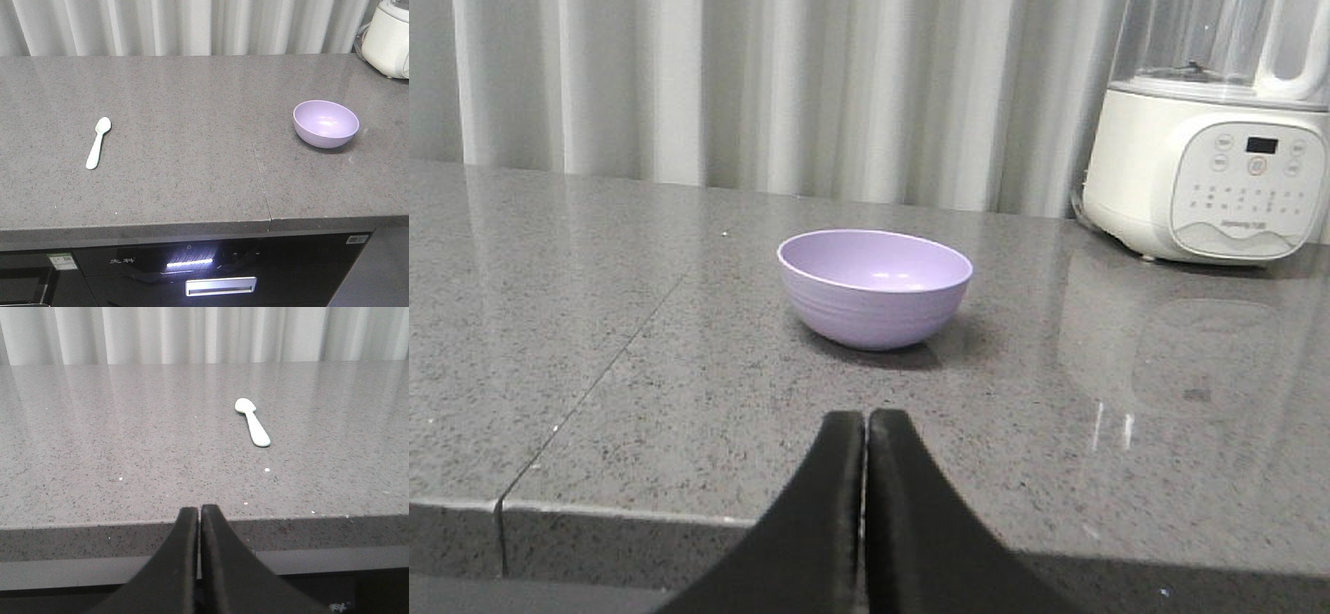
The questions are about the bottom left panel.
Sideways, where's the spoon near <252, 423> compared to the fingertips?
3 in to the right
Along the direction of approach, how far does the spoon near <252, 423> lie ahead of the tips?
13 in
